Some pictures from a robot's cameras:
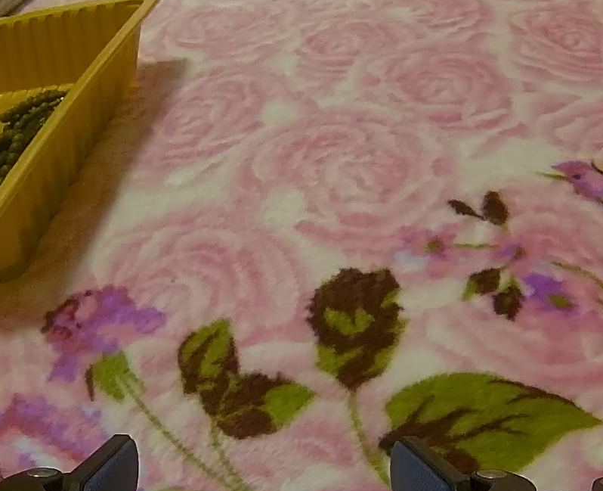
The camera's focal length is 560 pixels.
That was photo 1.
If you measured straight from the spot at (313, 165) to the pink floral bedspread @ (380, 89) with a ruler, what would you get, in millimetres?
approx. 90mm
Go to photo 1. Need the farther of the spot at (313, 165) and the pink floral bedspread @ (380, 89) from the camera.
the pink floral bedspread @ (380, 89)
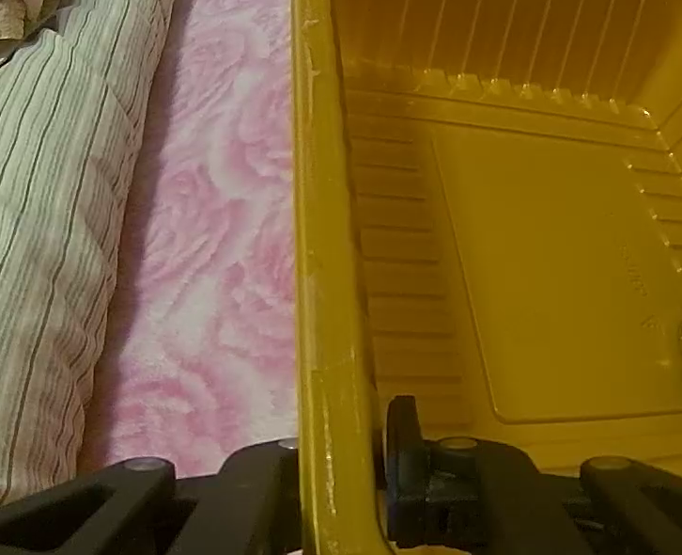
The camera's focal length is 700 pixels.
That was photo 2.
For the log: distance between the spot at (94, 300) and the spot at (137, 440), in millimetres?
approx. 80mm
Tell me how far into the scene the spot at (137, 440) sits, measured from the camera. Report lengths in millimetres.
approx. 321mm
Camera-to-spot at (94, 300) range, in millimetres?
approx. 354mm
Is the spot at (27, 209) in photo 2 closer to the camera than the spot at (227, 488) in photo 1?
nope
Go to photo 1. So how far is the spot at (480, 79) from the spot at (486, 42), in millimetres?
approx. 61mm
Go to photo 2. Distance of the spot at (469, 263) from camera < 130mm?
nope
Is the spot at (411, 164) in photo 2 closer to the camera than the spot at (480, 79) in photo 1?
yep
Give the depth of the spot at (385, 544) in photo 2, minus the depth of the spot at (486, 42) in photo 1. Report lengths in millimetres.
-290mm
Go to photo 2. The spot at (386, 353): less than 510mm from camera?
yep
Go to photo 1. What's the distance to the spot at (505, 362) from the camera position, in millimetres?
approx. 205mm
